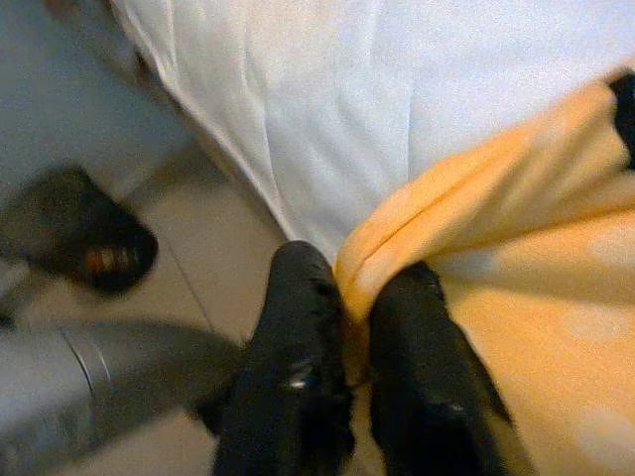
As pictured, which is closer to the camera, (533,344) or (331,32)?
(533,344)

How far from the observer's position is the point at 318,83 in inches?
9.53

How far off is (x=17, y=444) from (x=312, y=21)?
335mm

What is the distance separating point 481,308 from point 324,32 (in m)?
0.21

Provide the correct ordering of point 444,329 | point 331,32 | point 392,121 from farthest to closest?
point 331,32 > point 392,121 > point 444,329

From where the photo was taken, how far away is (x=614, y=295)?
8.9 cm

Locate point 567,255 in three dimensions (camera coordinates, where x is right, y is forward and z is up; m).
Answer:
(0.055, 0.089, -0.005)

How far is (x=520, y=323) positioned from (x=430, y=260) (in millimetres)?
26

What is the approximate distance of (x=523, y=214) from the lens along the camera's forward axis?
8.7 centimetres

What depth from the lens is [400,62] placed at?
0.682 feet

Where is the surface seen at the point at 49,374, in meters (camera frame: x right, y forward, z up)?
(-0.185, 0.278, -0.096)

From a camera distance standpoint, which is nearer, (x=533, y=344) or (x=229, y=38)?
(x=533, y=344)

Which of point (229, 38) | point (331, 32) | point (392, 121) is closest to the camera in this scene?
point (392, 121)

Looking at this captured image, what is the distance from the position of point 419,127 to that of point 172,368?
0.986 feet

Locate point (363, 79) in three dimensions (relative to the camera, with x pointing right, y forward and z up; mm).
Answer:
(25, 220, 84)

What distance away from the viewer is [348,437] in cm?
6.7

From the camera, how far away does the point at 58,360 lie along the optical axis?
28.7 centimetres

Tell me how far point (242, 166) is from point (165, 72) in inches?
7.20

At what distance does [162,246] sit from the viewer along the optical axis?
3.372ft

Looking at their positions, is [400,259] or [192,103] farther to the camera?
[192,103]

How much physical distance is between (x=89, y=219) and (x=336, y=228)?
861mm

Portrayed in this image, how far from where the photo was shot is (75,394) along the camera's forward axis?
11.32 inches

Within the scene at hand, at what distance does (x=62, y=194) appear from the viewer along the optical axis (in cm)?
92.6
